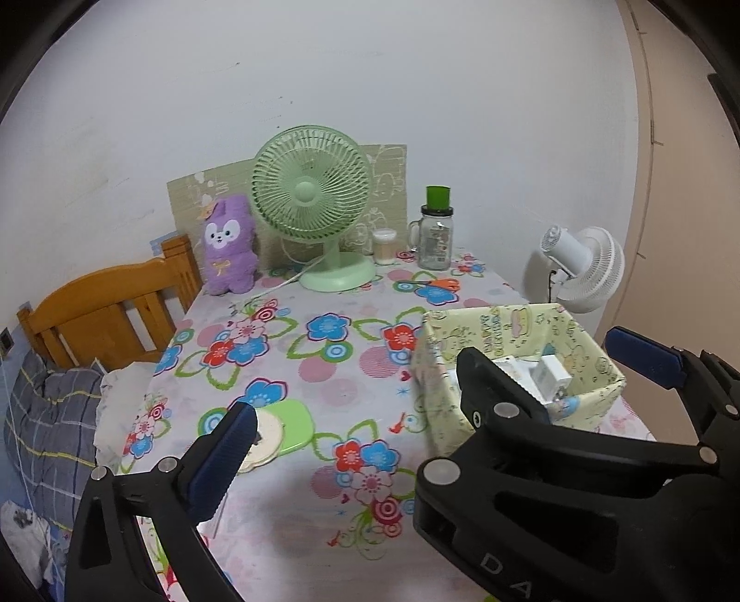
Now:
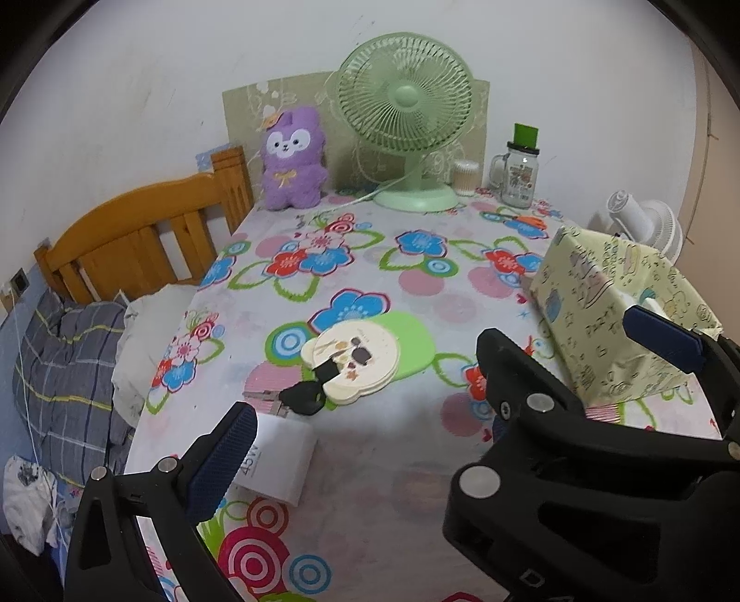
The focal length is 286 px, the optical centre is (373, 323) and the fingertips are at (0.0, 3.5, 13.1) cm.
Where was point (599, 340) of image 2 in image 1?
[440, 424]
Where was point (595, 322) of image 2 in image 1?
[438, 408]
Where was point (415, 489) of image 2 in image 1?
[287, 533]
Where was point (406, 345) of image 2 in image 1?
[291, 428]
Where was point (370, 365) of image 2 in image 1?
[260, 445]
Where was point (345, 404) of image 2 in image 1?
[243, 473]
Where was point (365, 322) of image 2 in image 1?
[262, 410]
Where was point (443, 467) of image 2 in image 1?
[307, 520]
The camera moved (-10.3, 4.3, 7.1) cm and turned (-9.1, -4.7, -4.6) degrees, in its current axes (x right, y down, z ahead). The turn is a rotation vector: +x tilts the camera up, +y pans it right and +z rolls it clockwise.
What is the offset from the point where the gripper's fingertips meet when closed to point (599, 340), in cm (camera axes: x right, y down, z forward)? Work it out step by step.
Match in image 1: (440, 424)
Lens distortion: too large to triangulate
Depth ≈ 17.1 cm
Right of the camera ≈ 17.7 cm
Down from the camera ≈ 1.3 cm
From the fingertips = (right, down, depth) − fingertips = (17.7, 1.3, 17.1) − (0.0, 3.5, 13.1) = (17.7, -2.2, 4.0) cm
Between the fingers? no
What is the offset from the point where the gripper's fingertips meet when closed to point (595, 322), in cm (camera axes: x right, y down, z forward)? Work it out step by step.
Match in image 1: (438, 408)
Lens distortion: too large to triangulate
Depth ≈ 17.5 cm
Right of the camera ≈ 17.6 cm
Down from the camera ≈ -0.1 cm
From the fingertips = (right, down, depth) − fingertips = (17.6, -0.1, 17.5) − (0.0, 3.5, 13.1) = (17.6, -3.6, 4.4) cm
Between the fingers? no
